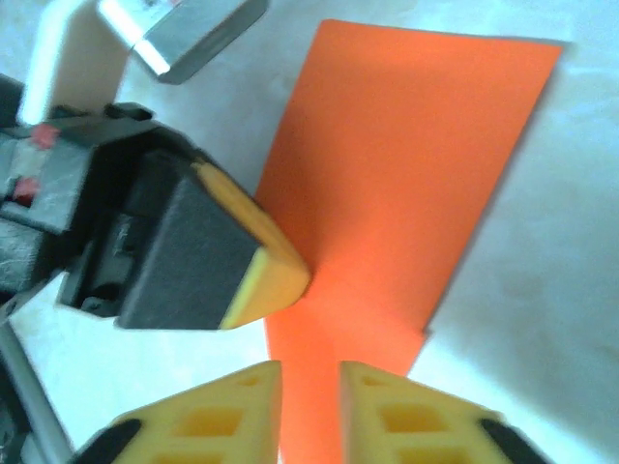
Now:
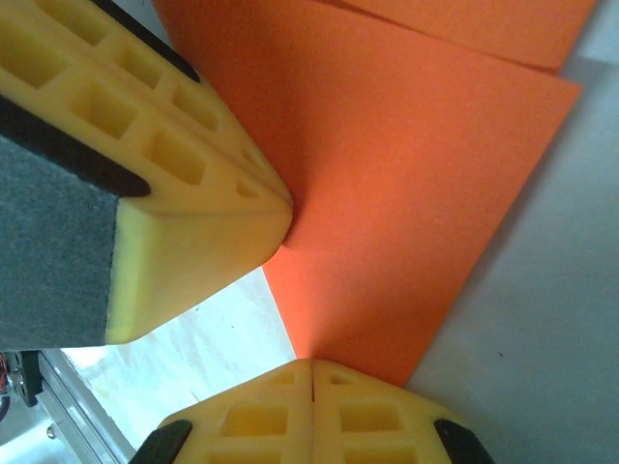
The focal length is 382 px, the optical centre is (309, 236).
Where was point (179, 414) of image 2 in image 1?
on the gripper
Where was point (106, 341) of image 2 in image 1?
moved
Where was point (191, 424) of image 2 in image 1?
on the gripper
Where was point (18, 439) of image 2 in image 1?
out of view
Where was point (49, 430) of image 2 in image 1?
out of view
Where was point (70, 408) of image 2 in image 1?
out of view
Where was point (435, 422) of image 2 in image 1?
on the gripper
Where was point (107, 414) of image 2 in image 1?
out of view
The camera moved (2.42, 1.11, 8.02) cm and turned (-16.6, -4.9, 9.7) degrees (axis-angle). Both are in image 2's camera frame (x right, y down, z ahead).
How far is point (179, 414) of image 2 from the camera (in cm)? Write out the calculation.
Match in image 1: it moves with the camera, so can't triangulate
Depth by eye ≈ 6.7 cm
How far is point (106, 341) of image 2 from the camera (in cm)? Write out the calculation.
Match in image 1: it moved, so can't triangulate
Depth by eye ≈ 6.7 cm
